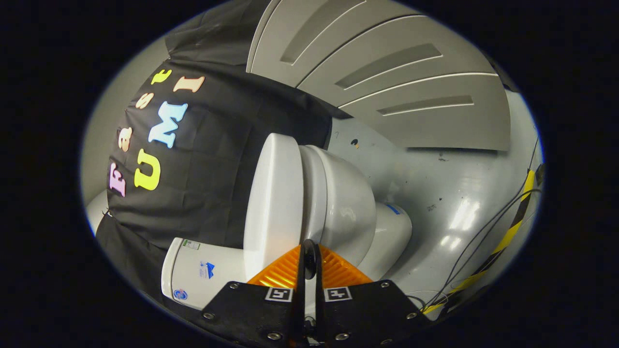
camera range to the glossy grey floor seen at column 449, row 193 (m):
0.339
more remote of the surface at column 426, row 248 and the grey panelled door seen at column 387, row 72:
surface at column 426, row 248
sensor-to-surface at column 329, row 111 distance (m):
1.012
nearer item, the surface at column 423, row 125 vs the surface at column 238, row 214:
surface at column 423, row 125
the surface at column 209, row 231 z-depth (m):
0.901
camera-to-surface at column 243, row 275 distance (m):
0.353
